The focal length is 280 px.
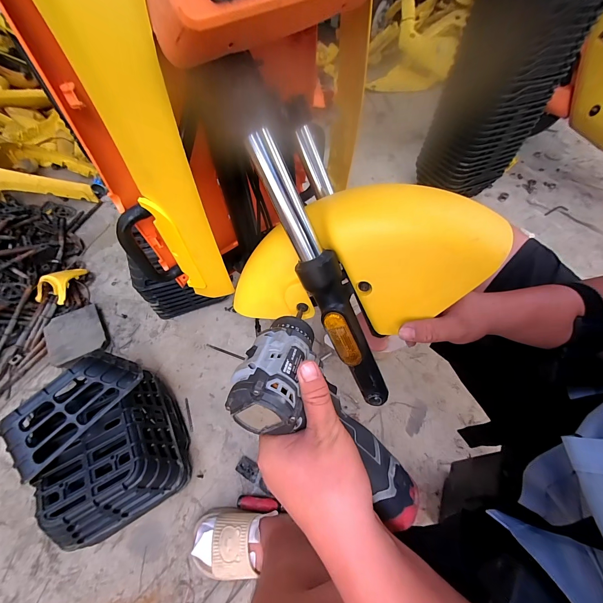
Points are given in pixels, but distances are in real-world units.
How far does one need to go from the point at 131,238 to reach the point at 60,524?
568 millimetres

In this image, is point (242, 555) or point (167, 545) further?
point (167, 545)

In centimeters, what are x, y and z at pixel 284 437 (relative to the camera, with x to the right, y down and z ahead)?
(-1.4, 11.1, 22.9)

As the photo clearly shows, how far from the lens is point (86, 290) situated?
1.09 metres

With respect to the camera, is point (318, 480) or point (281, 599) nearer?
point (318, 480)

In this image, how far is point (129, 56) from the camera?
0.18 meters

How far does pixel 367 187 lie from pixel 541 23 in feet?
3.87

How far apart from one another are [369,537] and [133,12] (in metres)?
0.36

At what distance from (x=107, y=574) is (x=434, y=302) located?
897 mm

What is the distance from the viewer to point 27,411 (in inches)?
21.61

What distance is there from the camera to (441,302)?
0.935ft

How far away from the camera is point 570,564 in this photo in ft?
0.89

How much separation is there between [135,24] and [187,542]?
2.918ft

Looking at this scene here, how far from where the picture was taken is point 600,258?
1.22 m

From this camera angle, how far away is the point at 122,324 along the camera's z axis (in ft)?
3.29

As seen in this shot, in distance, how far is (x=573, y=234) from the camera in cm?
132.1

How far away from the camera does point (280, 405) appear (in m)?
0.21

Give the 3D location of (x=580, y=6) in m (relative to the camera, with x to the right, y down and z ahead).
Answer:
(0.917, -0.970, 0.926)

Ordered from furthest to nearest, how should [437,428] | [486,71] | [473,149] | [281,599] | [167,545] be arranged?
[473,149]
[486,71]
[437,428]
[167,545]
[281,599]

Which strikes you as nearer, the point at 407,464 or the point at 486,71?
the point at 407,464

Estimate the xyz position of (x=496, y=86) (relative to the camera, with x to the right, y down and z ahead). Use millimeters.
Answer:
(726, -800, 1049)

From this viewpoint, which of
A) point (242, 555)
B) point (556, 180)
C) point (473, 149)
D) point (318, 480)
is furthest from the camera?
point (556, 180)

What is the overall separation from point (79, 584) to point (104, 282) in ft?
2.96
